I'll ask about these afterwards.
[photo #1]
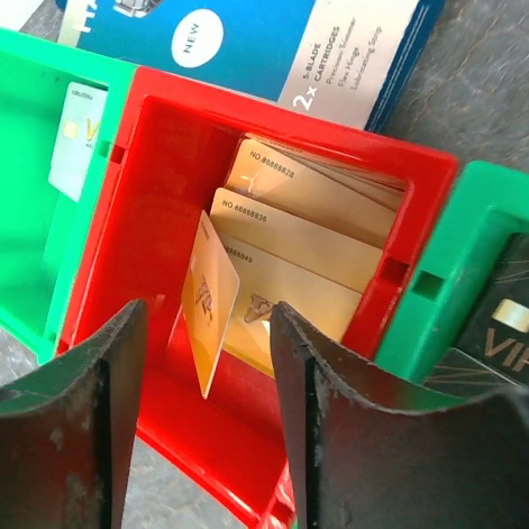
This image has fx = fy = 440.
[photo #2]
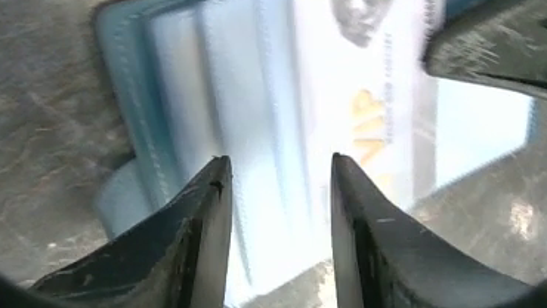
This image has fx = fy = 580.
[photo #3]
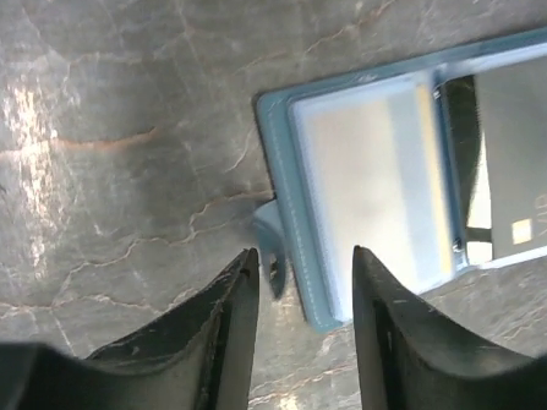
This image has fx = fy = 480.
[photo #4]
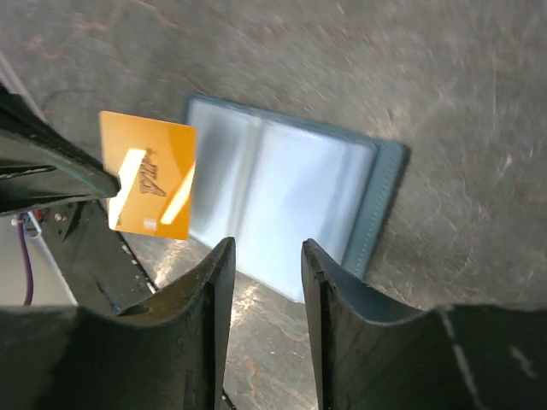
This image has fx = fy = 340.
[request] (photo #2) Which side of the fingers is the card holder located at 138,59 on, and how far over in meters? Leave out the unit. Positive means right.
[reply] -0.034
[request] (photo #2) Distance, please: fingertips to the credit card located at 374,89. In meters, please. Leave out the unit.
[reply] 0.049
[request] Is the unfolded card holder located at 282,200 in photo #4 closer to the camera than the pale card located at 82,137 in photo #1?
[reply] yes
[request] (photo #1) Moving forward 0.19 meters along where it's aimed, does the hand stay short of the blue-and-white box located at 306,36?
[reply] no
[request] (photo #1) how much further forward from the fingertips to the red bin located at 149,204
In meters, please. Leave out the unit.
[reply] 0.062
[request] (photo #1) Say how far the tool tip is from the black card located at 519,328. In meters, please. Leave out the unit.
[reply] 0.113
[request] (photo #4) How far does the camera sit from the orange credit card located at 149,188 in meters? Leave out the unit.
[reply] 0.205
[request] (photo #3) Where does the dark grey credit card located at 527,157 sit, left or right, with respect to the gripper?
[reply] right
